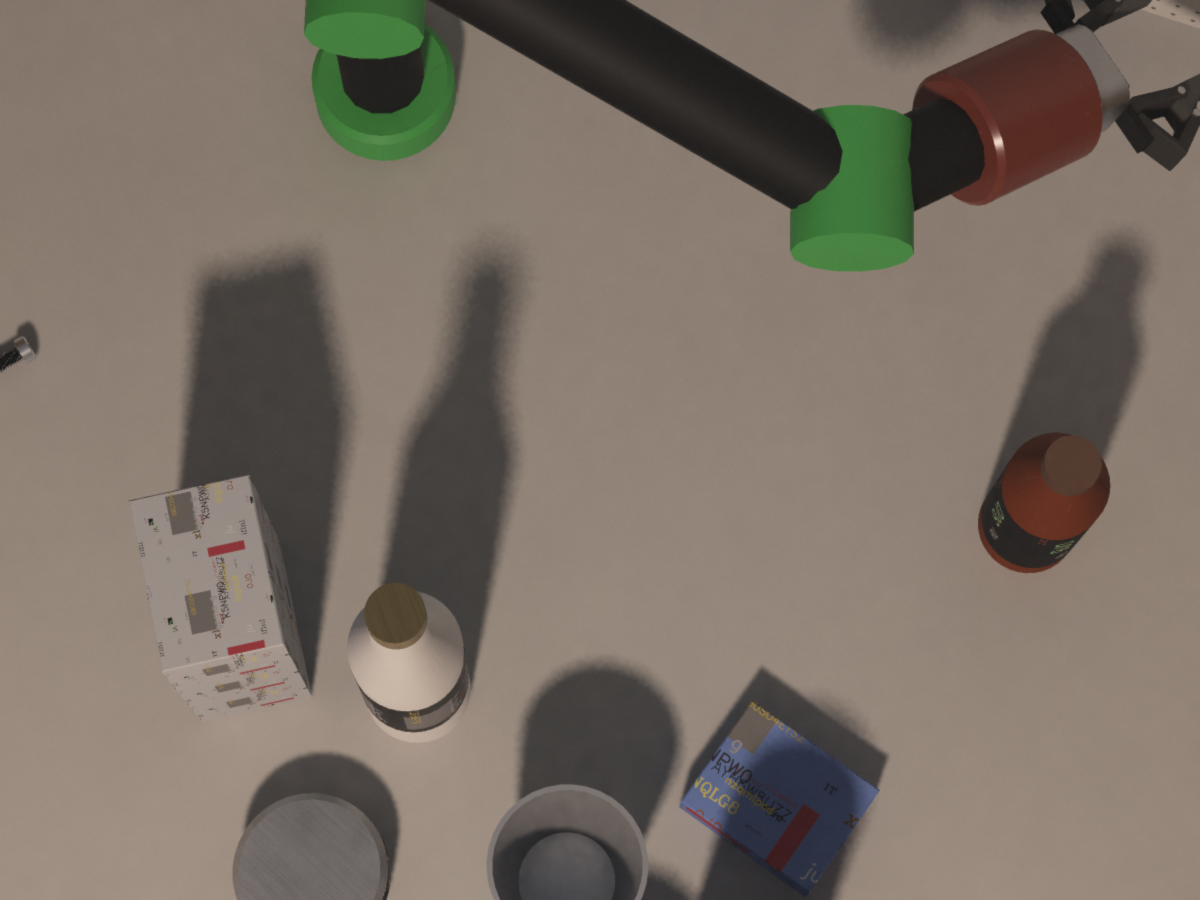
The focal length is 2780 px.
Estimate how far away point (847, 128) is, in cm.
141.9
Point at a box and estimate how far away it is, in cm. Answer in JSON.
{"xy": [219, 598], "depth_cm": 141.7}
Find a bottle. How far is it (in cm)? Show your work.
Location: (1044, 502)
Edge pixels: (1003, 471), (1084, 532)
Size in pixels = √((1084 − 1003)² + (532 − 471)²) = 101 px
Physical size ≈ 5.4 cm
Depth = focal length × physical size ÷ size in pixels = 2780 × 5.4 ÷ 101 = 148.6 cm
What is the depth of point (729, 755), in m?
1.540
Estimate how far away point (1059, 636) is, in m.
1.587
